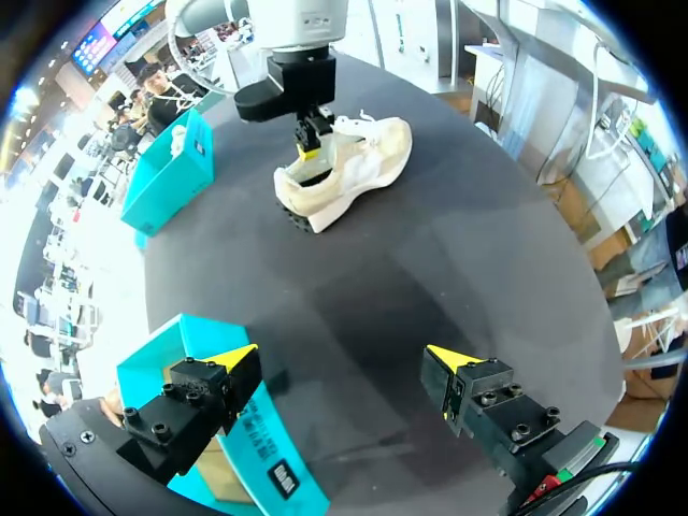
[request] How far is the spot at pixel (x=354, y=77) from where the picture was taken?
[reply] 56.9cm
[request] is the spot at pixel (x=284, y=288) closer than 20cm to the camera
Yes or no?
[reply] No
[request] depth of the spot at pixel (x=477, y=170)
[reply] 36.3cm
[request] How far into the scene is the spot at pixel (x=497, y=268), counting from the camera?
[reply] 30.2cm
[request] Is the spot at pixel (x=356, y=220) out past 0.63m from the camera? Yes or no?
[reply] No
